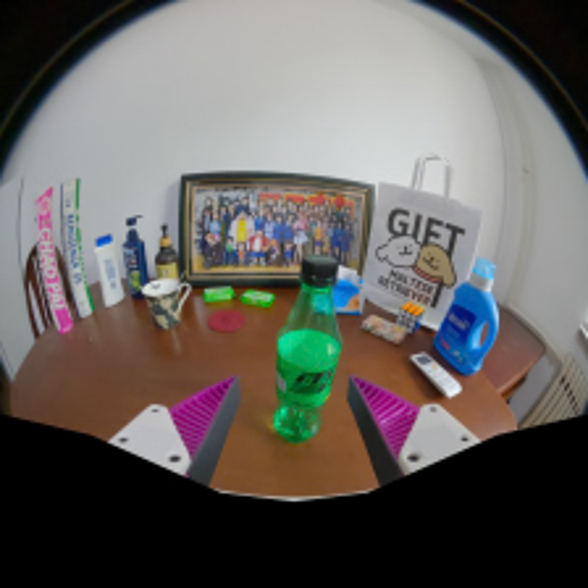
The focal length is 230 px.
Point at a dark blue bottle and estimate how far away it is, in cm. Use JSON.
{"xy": [132, 250], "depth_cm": 50.7}
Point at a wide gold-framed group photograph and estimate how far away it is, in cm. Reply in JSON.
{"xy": [234, 227], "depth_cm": 65.3}
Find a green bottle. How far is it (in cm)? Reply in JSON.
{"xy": [308, 345], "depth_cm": 19.7}
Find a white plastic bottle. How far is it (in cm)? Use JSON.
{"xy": [106, 250], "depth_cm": 46.7}
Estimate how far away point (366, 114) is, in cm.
60.9
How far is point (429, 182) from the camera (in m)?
0.754
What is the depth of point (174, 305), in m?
0.467
